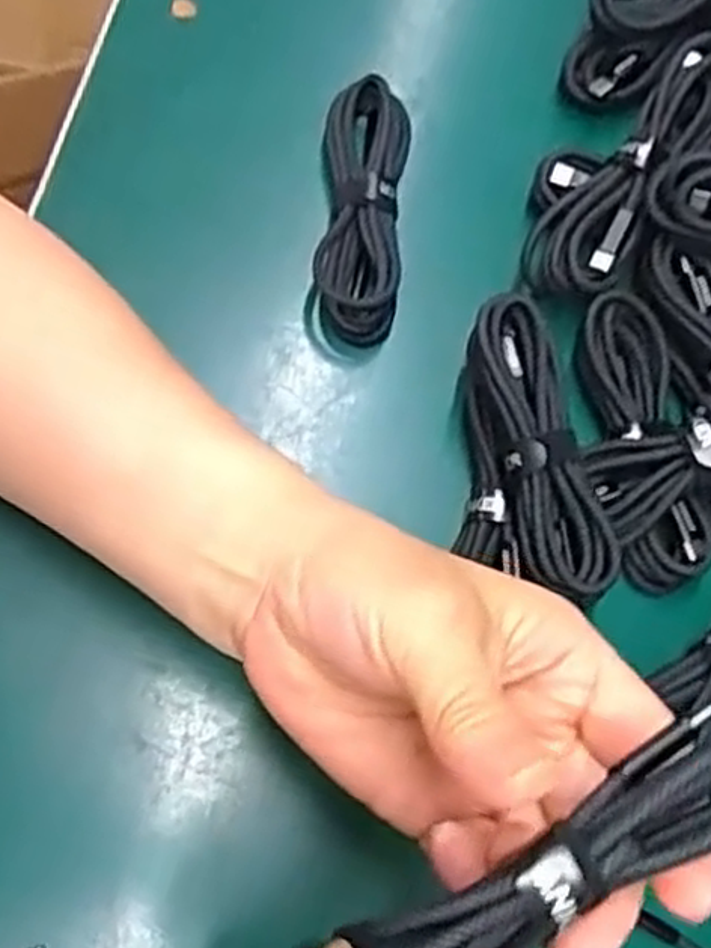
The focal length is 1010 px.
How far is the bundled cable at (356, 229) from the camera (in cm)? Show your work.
Opposite edges: (372, 73), (350, 351)
True span: about 11.2 cm
Span in pixels = sqrt((372 - 350)^2 + (351 - 73)^2) = 279 px
Depth = focal length * true span / span in pixels = 1010 * 11.2 / 279 = 40.5 cm
